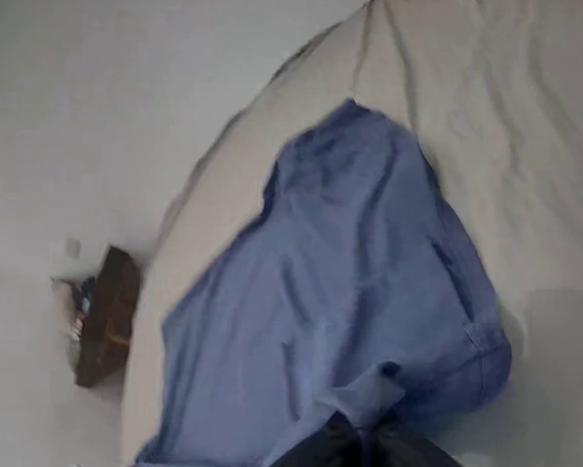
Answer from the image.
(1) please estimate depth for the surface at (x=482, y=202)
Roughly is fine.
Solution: It's about 21 cm away.
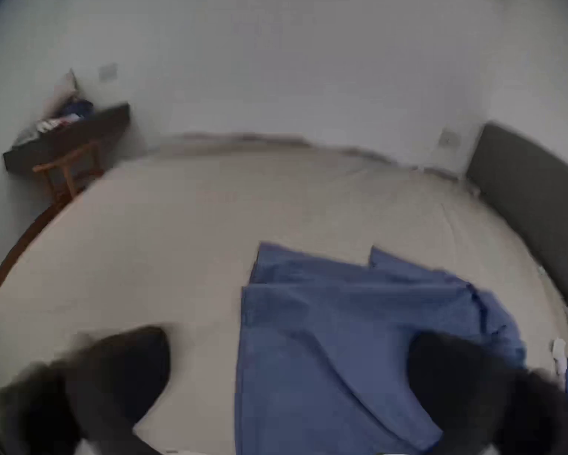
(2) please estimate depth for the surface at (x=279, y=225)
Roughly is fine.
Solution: It's about 49 cm away.
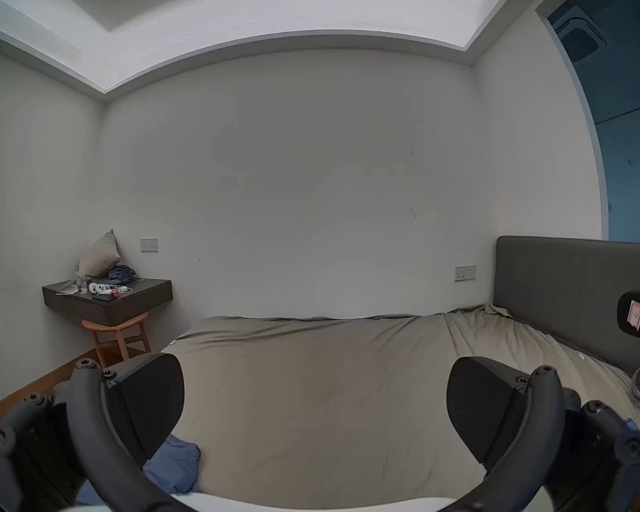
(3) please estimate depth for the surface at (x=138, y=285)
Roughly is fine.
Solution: It's about 122 cm away.
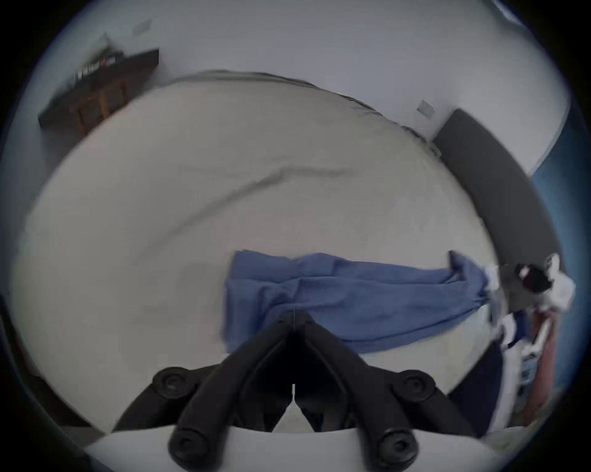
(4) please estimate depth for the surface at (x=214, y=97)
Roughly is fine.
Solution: It's about 42 cm away.
